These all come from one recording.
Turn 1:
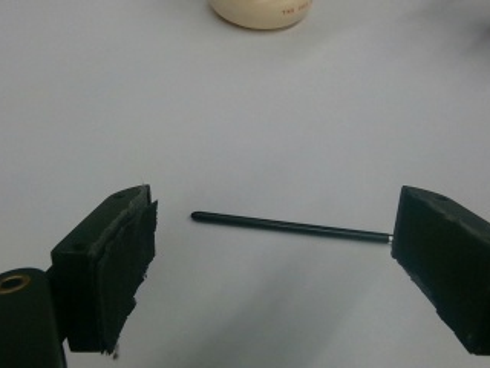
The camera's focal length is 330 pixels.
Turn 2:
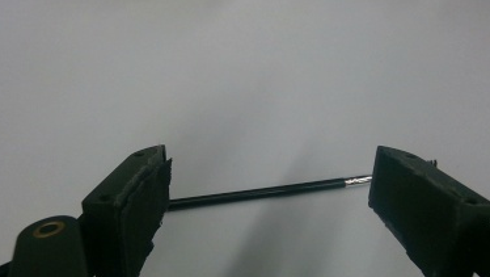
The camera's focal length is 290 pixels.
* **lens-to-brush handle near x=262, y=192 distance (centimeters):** 16.6
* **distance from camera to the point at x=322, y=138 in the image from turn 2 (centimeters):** 18.4
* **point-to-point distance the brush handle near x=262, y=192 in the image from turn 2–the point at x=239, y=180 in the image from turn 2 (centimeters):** 1.6
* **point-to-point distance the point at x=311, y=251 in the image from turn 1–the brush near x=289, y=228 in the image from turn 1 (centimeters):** 1.9
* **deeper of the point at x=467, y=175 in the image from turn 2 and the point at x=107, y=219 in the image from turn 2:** point at x=467, y=175 in the image from turn 2
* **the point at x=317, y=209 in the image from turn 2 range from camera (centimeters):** 16.3
